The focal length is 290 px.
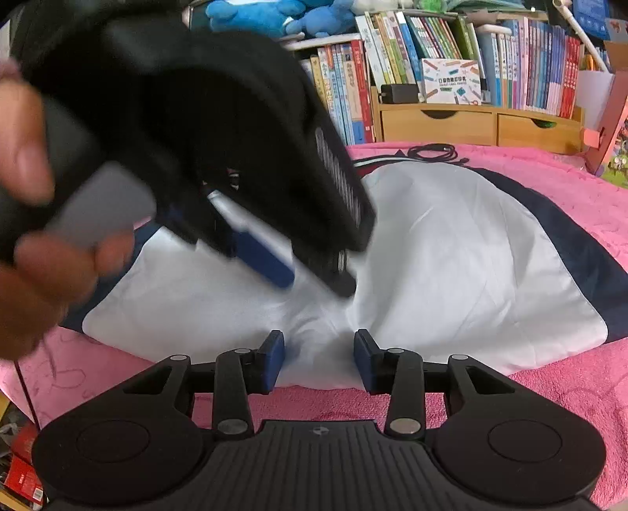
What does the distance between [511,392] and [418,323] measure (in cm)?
11.5

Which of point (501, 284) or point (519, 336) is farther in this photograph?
point (501, 284)

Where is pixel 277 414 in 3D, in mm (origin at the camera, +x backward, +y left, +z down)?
(-164, 27, 87)

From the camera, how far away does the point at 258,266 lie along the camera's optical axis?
16.3 cm

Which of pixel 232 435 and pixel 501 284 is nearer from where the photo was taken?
pixel 232 435

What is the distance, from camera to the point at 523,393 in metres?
0.061

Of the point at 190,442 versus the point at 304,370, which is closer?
the point at 190,442

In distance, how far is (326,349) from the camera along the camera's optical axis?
0.557 feet

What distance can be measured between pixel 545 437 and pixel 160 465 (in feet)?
0.256

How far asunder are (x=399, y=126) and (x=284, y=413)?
0.536m

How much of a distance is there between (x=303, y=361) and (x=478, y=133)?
0.574 metres

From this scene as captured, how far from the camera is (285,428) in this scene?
0.057 meters

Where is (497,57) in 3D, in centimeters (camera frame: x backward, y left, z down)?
(-42.6, -36.5, -43.9)

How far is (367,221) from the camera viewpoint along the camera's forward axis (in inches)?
4.41

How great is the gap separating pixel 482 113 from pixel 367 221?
1.852 feet

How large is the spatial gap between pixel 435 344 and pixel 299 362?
0.082m

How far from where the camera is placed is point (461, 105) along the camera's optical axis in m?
0.486

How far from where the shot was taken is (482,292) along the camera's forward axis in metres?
0.190

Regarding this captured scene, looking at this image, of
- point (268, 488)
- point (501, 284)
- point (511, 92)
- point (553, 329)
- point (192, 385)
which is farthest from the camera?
point (511, 92)

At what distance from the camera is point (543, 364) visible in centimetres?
14.9

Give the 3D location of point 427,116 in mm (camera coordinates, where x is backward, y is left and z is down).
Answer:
(-504, -204, -296)

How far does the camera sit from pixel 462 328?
0.175 meters

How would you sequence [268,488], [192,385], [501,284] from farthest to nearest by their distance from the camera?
[501,284]
[192,385]
[268,488]
